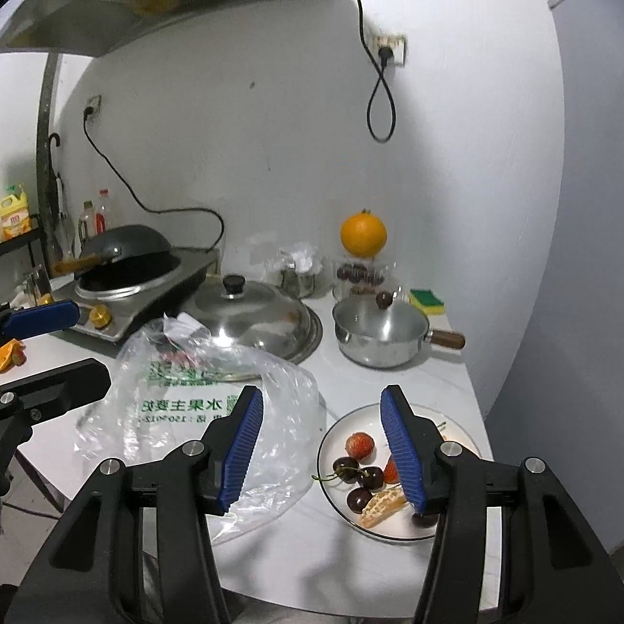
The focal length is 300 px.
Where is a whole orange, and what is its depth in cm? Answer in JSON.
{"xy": [364, 234], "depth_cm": 55.2}
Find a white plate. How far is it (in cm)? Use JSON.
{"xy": [330, 447], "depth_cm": 30.6}
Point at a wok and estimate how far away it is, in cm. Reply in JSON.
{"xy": [127, 240], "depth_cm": 58.6}
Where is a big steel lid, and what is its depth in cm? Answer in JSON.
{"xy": [248, 317], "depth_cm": 48.8}
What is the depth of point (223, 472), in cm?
6.9
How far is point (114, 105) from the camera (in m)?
0.626
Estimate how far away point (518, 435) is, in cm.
46.7
